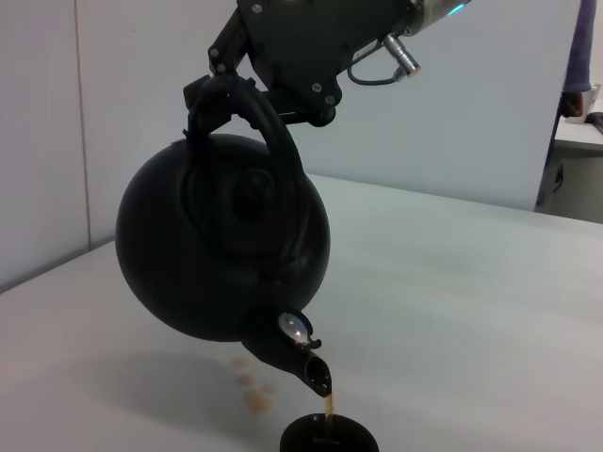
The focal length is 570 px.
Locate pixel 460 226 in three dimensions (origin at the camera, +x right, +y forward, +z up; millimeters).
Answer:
(207, 719, 2)

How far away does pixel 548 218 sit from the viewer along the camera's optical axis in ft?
2.519

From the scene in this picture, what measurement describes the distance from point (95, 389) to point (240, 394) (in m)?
0.094

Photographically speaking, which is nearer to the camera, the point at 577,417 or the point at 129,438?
the point at 129,438

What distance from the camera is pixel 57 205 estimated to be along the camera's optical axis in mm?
543

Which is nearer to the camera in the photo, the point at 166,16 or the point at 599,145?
the point at 166,16

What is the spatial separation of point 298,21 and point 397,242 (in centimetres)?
37.5

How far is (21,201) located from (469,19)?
23.52 inches

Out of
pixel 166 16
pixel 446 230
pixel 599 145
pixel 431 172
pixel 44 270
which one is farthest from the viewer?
pixel 599 145

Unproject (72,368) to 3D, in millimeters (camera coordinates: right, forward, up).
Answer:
(-152, 397, -97)

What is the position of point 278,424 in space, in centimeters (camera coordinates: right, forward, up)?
(-1.0, 35.5, -12.1)

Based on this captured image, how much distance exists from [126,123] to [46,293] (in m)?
0.203

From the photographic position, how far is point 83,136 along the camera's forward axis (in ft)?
1.820

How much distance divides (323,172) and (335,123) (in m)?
0.081

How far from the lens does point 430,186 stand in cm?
85.9

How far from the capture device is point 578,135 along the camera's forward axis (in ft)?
6.309

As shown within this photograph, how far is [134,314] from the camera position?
470 millimetres

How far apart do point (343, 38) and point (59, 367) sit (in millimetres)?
287

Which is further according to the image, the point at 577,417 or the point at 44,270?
the point at 44,270

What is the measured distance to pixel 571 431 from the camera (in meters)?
0.365

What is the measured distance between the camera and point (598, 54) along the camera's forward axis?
228.1 centimetres

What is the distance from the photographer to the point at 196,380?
15.39 inches

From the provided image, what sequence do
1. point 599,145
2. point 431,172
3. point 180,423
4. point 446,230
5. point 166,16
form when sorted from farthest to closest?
point 599,145, point 431,172, point 446,230, point 166,16, point 180,423
